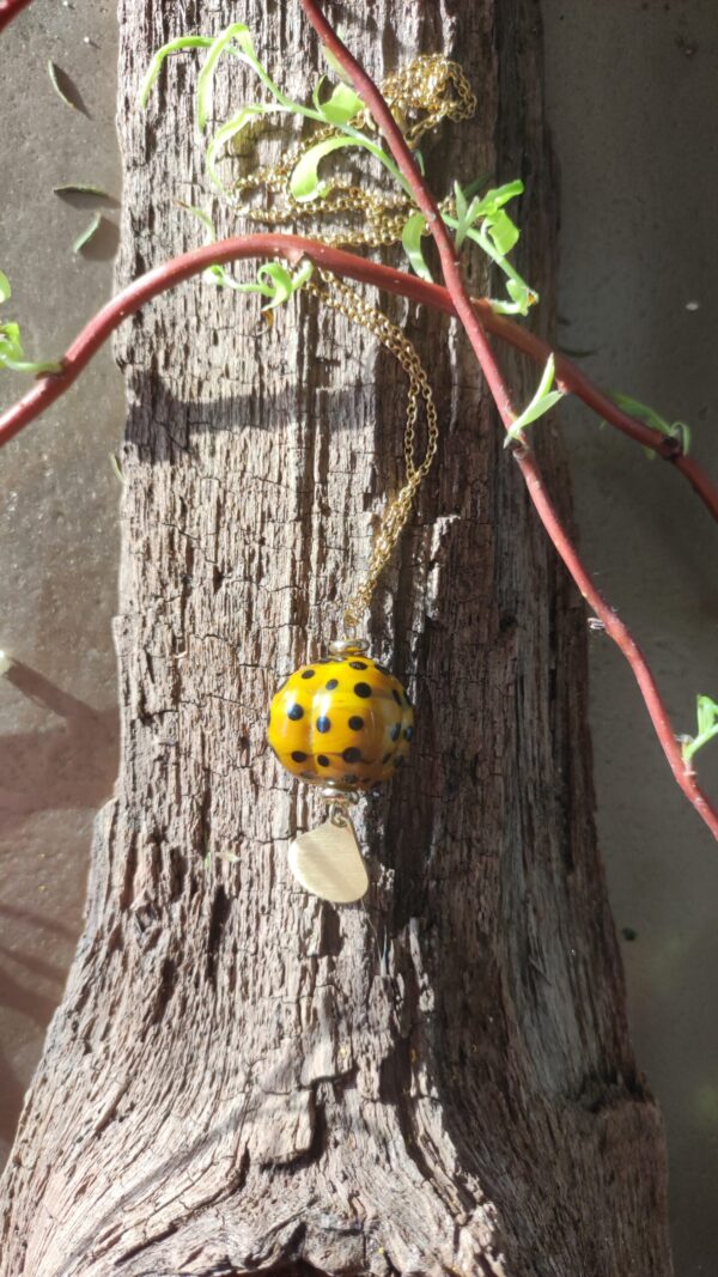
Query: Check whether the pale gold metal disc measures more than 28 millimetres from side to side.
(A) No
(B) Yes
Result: A
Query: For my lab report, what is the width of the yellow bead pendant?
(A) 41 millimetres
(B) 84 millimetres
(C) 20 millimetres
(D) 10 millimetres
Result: C
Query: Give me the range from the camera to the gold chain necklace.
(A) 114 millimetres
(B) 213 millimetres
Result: B
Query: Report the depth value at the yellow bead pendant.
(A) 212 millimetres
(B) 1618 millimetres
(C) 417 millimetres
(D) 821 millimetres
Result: A
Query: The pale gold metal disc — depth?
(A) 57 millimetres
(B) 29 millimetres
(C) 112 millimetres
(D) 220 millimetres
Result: D
